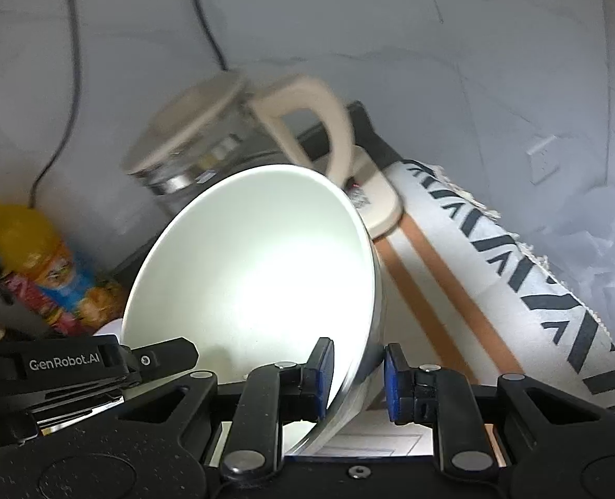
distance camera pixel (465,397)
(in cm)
That's 7.6cm.

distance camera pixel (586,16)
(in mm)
Maybe 484mm.

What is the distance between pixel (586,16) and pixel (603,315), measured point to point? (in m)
Looks like 0.610m.

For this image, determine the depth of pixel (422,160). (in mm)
About 604mm from the camera.

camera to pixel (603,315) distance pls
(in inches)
Roughly 24.5in from the viewpoint.

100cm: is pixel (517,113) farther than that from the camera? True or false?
false

